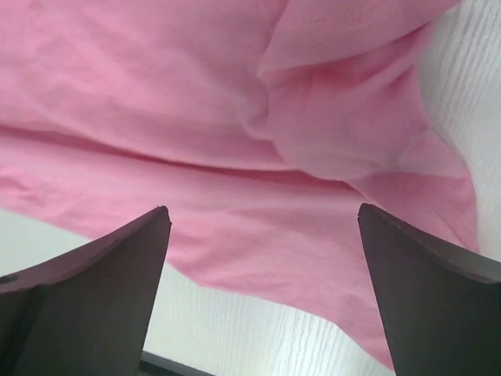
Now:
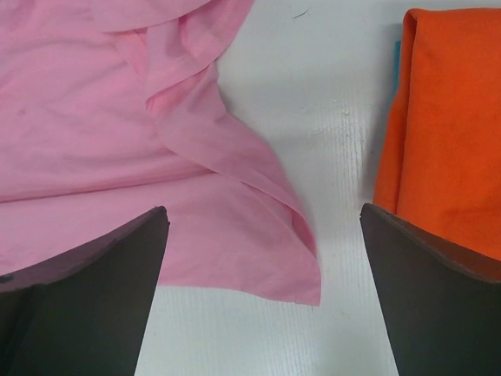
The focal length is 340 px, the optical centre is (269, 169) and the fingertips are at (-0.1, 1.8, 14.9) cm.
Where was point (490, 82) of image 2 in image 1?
out of view
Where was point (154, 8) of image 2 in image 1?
out of view
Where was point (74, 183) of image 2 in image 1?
[120, 146]
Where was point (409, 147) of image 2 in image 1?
out of view
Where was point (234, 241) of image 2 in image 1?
[346, 278]
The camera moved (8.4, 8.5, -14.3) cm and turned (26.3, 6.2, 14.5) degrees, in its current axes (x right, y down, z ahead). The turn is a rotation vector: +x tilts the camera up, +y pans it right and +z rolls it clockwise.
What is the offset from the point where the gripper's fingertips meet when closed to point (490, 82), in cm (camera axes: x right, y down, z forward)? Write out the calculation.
In image 1: out of view, so can't triangulate
Depth by eye ≈ 22.6 cm
Right of the camera = (x - centre x) * depth / focal length = (490 - 269) * 22.6 / 340 = 14.7 cm
Down from the camera = (y - centre y) * depth / focal length = (82 - 169) * 22.6 / 340 = -5.8 cm
Offset = (right, down, depth) - fingertips = (14.7, -5.8, 22.6) - (-0.1, 1.8, 14.9) = (14.8, -7.6, 7.7) cm
Is that point where the fingertips would close? no
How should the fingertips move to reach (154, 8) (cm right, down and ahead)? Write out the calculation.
In image 1: out of view, so can't triangulate
Depth by eye ≈ 28.9 cm
Right of the camera ≈ -9.9 cm
Down from the camera ≈ -13.8 cm
Offset = (right, down, depth) - fingertips = (-9.9, -13.8, 28.9) - (-0.1, 1.8, 14.9) = (-9.8, -15.6, 14.0) cm
Is that point where the fingertips would close? no
